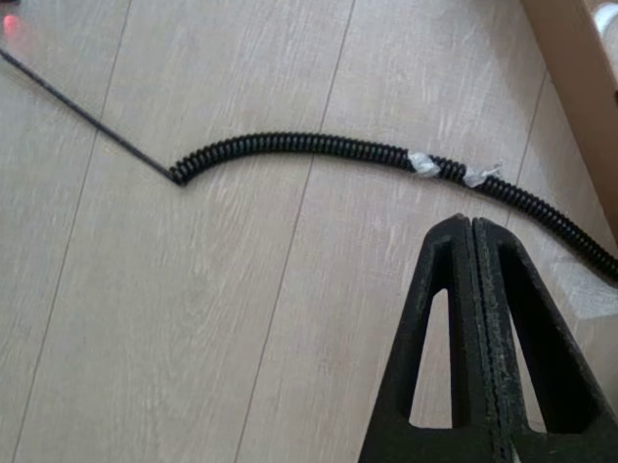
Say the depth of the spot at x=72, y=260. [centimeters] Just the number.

66.3

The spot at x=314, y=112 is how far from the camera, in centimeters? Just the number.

64.4

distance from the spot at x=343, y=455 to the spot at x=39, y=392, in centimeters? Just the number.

30.5

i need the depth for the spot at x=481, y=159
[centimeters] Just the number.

63.5

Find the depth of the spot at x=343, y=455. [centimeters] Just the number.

63.9

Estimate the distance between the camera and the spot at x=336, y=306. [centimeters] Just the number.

64.4

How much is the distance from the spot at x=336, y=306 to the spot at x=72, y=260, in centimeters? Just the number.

25.9

